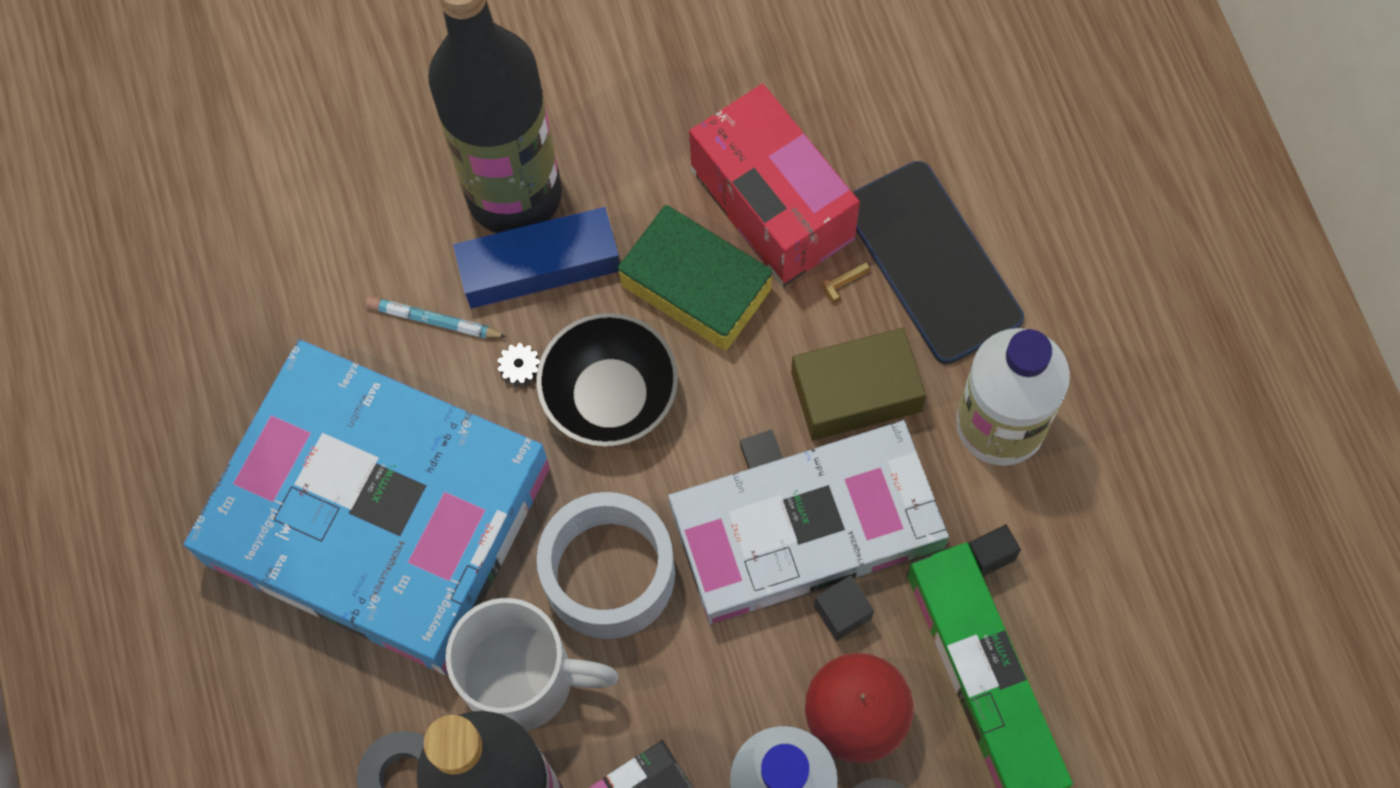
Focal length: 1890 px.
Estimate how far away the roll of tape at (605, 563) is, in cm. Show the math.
Physical span ≈ 10.3 cm
Opposite edges: (586, 495), (626, 635)
Apparent span = √((626 − 586)² + (635 − 495)²) = 146 px
Depth = focal length × physical span ÷ apparent span = 1890 × 10.3 ÷ 146 = 133.3 cm
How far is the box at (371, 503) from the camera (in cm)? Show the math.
Physical span ≈ 20.6 cm
Opposite edges: (240, 443), (501, 563)
Apparent span = √((501 − 240)² + (563 − 443)²) = 287 px
Depth = focal length × physical span ÷ apparent span = 1890 × 20.6 ÷ 287 = 135.7 cm
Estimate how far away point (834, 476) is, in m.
1.36
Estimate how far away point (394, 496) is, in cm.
134.0
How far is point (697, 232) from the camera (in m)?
1.43
